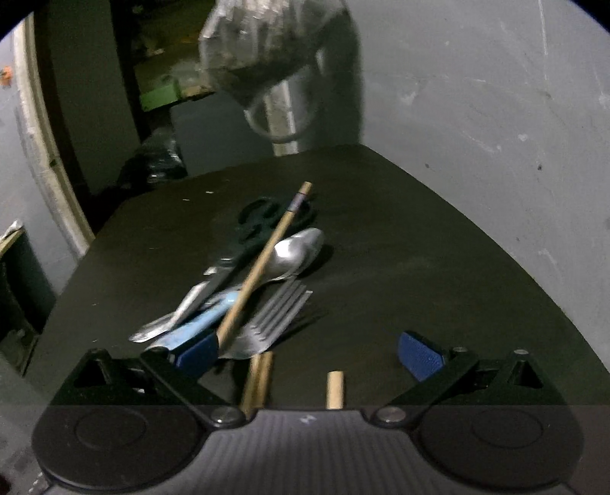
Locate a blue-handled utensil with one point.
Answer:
[198, 327]

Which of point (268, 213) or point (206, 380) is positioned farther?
point (268, 213)

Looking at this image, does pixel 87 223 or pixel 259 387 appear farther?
pixel 87 223

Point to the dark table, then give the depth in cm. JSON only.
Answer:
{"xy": [419, 248], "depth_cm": 23.6}

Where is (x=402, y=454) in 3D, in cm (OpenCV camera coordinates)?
(1.7, 3.5, 4.2)

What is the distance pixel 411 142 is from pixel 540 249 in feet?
0.741

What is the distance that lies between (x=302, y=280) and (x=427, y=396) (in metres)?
0.167

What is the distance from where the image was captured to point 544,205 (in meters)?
0.160

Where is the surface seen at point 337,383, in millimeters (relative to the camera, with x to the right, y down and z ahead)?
(15, 64, 145)

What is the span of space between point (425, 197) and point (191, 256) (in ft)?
0.884

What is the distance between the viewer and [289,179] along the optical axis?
39.6cm

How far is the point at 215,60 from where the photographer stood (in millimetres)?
336

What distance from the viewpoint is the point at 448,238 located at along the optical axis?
0.241 m

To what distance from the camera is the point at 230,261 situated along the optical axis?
0.242 metres

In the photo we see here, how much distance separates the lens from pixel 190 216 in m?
0.351

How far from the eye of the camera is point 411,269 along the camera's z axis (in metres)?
0.216

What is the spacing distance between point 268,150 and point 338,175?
0.808 metres

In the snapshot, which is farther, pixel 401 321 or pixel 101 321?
pixel 101 321

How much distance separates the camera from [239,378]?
0.161 m
